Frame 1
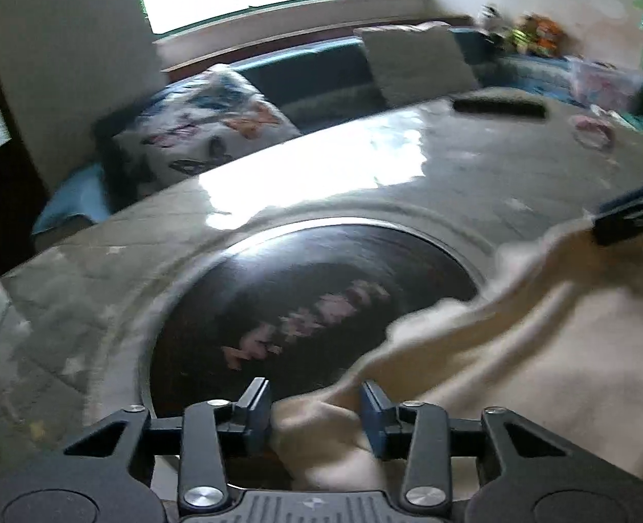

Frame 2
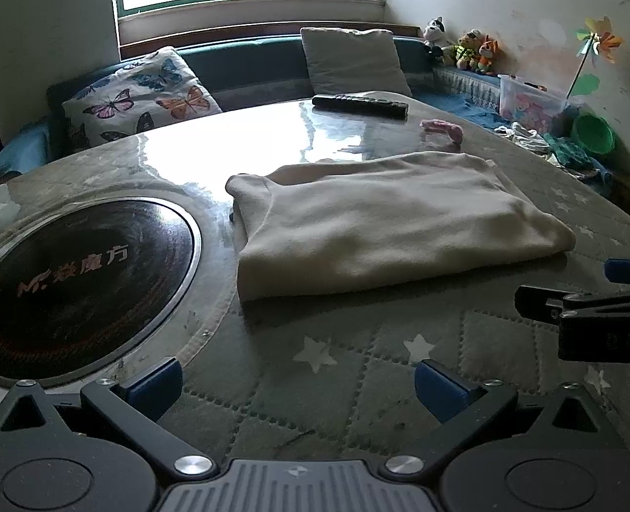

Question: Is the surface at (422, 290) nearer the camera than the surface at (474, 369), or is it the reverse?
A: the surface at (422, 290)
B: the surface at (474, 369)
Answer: B

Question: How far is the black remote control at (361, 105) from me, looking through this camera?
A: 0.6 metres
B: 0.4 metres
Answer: A

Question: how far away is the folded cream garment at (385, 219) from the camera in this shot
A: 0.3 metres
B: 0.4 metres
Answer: A

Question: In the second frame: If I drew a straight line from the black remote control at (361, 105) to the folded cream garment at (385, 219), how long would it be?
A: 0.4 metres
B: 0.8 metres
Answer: A

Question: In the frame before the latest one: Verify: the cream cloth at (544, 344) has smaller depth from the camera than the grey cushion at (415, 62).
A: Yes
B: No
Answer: A

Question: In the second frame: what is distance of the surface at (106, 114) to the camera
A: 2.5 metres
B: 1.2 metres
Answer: B

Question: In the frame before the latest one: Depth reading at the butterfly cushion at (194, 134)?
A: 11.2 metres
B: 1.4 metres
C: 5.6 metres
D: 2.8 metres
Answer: B

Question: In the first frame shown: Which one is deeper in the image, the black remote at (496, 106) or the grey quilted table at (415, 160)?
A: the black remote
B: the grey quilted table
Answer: A

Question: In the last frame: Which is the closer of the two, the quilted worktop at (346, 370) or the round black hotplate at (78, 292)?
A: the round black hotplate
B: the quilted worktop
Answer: B

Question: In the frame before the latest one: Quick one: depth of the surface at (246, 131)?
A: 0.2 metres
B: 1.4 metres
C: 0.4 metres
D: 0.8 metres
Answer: B

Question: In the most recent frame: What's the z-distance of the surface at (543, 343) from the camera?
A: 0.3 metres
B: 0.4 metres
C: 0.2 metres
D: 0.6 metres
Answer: C

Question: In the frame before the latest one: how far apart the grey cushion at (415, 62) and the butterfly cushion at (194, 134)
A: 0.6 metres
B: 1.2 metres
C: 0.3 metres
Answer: B

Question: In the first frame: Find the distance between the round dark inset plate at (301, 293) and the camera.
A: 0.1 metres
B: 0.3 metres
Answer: B

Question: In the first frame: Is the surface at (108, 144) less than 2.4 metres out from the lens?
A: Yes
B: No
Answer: A

